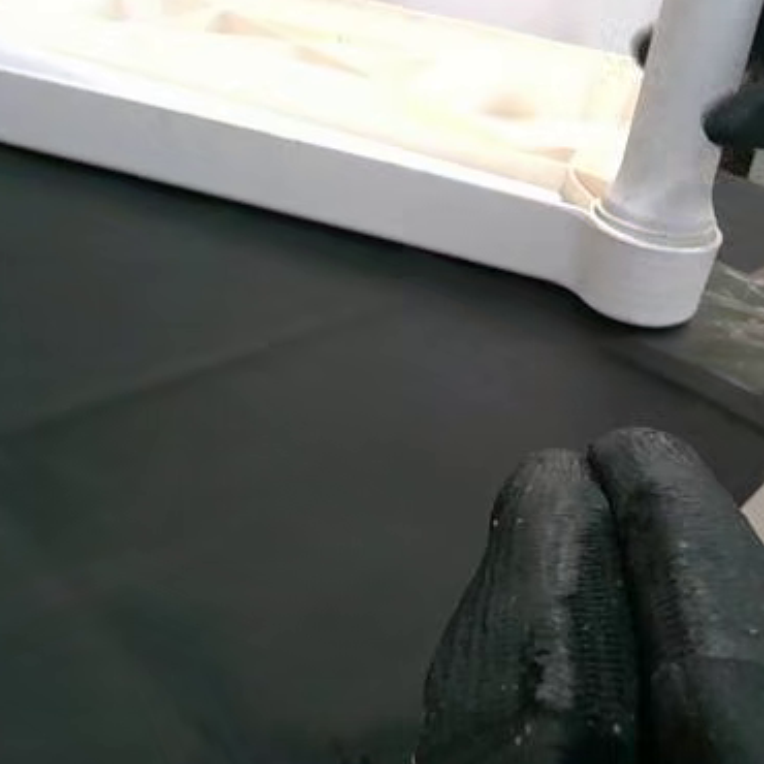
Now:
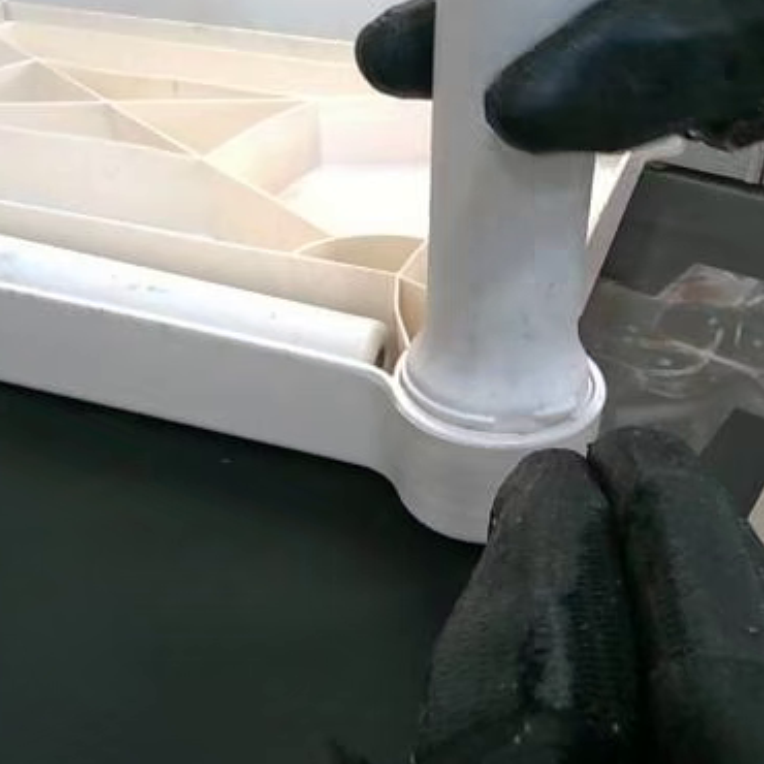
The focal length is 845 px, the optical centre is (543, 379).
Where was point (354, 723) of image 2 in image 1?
hidden
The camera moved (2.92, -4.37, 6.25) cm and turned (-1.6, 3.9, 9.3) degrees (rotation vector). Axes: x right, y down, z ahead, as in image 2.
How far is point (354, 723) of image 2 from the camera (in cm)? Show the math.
In image 1: hidden, so can't triangulate
Depth ≈ 18.3 cm
